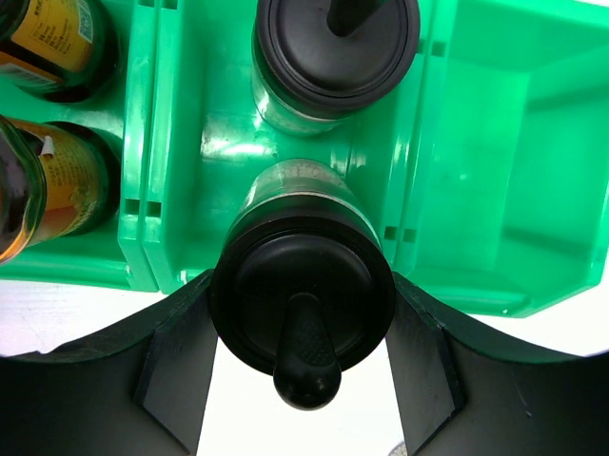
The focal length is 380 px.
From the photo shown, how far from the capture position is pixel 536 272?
0.778ft

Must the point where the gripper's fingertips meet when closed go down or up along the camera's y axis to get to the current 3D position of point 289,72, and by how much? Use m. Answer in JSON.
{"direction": "up", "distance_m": 0.076}

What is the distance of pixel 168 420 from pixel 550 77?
0.282 m

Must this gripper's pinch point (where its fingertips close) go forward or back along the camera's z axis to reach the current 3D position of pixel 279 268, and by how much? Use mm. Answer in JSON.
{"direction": "back", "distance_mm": 42}

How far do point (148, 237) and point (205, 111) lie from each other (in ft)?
0.330

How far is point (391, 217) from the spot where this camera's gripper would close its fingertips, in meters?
0.060

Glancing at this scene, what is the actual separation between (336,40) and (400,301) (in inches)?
3.66

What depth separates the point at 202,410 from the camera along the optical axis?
11.6 centimetres

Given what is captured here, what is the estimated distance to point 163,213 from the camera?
16.8 centimetres

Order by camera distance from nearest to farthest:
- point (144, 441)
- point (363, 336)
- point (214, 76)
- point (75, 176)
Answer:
point (144, 441), point (363, 336), point (75, 176), point (214, 76)

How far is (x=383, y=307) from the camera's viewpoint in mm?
113

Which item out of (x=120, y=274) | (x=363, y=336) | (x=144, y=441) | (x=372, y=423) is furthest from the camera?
(x=372, y=423)

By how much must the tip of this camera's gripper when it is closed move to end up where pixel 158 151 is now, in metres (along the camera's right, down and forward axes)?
(-0.063, -0.054, 0.015)

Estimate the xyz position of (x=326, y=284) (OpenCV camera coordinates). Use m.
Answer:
(0.007, 0.017, 0.109)

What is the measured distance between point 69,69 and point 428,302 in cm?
19.0

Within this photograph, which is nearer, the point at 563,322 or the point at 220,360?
the point at 220,360

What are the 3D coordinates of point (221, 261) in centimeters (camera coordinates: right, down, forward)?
(-2.3, 1.0, 11.0)

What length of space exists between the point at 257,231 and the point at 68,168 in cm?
10.9

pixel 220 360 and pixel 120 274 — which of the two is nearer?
pixel 120 274

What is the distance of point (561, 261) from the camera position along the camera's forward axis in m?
0.218

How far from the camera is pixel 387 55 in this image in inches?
5.38

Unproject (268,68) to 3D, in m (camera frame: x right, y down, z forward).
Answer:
(-0.012, -0.058, 0.138)

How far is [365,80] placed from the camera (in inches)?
5.40

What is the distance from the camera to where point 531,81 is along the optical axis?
25.5cm

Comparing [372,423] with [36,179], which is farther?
[372,423]

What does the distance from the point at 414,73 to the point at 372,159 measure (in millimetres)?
47

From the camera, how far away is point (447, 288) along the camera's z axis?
232 millimetres
